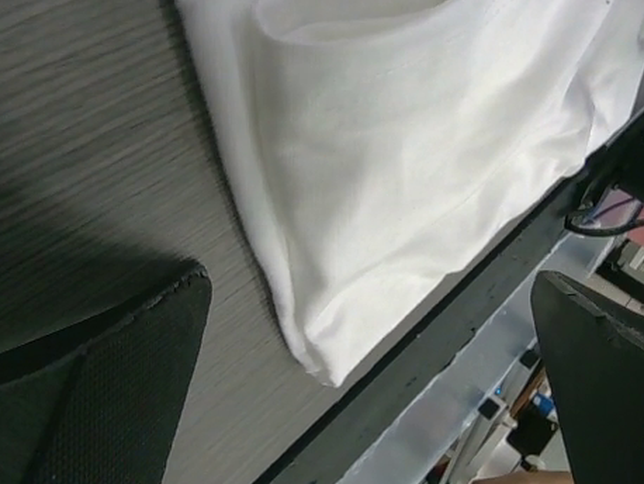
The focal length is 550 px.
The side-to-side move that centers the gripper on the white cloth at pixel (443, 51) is 2 centimeters right.
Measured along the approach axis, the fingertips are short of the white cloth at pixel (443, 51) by 3 centimeters.
